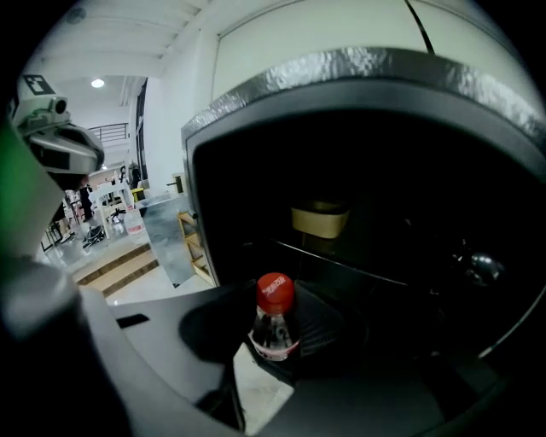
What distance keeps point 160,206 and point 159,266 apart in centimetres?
98.5

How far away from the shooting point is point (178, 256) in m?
1.042

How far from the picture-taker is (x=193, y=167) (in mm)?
124

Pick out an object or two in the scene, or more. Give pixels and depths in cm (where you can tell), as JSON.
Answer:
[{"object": "yellow tub", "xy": [320, 219], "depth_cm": 21.6}, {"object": "soda bottle", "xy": [275, 325]}]

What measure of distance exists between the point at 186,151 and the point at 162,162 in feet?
7.358

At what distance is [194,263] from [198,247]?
33.4 cm

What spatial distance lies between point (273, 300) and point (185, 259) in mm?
1396

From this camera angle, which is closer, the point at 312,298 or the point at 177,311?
the point at 177,311

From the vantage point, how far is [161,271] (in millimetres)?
1199

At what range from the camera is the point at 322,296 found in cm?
7.2

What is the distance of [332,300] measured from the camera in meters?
0.065

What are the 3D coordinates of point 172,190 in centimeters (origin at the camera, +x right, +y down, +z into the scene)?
(-142.8, -39.7, 150.9)

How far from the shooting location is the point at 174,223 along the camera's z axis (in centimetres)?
97.0

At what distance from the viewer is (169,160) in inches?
52.65

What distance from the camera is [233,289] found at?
7.6 centimetres

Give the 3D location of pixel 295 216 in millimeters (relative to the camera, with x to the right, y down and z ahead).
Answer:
(39, -5, 245)

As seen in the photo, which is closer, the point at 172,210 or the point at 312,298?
the point at 312,298
